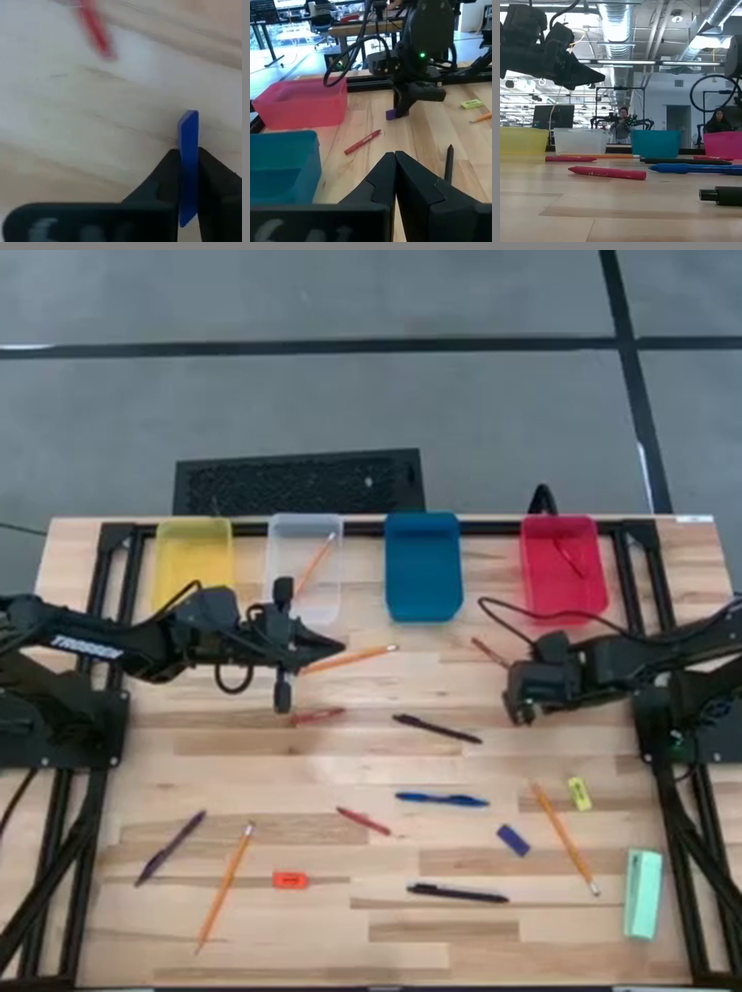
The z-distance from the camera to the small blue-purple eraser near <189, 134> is 9.3 cm.
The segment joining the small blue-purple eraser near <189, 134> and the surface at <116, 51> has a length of 5.9 cm.
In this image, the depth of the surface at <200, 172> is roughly 8.0 cm.
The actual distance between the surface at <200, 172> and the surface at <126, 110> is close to 5.3 cm.
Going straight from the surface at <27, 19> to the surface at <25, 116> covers 5.1 cm.
